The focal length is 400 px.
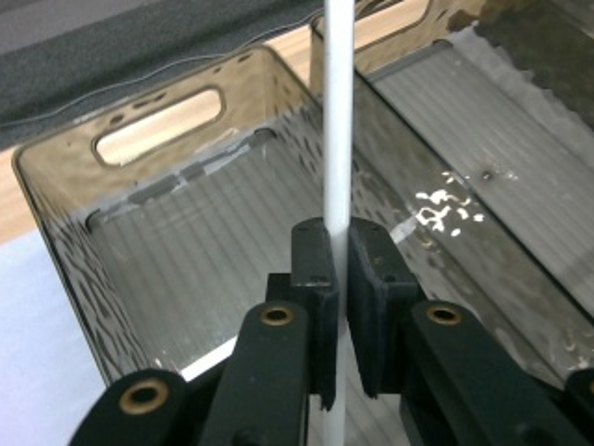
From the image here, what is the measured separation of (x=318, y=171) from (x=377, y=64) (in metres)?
0.13

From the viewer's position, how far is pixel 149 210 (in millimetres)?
275

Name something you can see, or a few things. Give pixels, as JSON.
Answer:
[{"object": "white chopstick", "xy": [336, 131]}]

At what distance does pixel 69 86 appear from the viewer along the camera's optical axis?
1.20 metres

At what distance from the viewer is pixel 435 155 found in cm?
20.9

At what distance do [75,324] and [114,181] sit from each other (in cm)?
9.3

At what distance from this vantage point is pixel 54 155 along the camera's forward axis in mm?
223

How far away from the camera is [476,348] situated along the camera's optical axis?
6.0 centimetres

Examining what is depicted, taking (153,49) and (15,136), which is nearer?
(15,136)

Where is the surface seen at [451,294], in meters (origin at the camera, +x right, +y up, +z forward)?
(0.078, -0.036, 0.200)

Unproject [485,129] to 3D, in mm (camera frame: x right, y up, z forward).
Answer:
(147, 73, 312)

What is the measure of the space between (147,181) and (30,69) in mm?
1258

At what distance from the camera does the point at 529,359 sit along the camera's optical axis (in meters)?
0.17

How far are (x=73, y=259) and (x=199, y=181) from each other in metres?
0.11

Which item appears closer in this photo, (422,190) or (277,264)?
(422,190)

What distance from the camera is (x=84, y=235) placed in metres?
0.26

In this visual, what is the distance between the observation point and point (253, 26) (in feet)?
4.37
